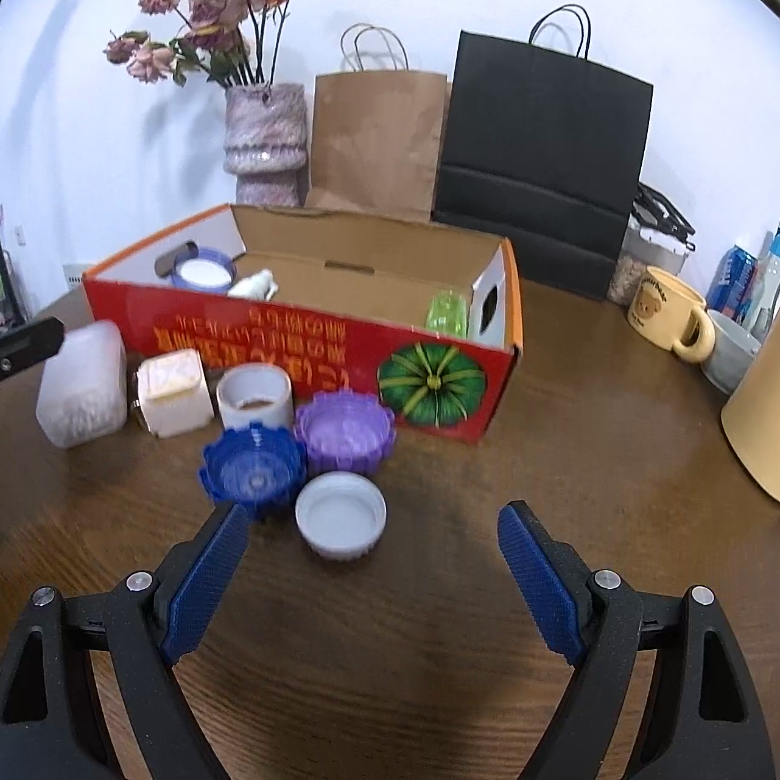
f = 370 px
More than 2 cm wide: is that true of the purple toothed disc? Reply YES or NO. -> YES
Depth to the red cardboard box, please. [centimetres] Answer in a sentence. -> The estimated depth of the red cardboard box from the camera is 38.0 cm.
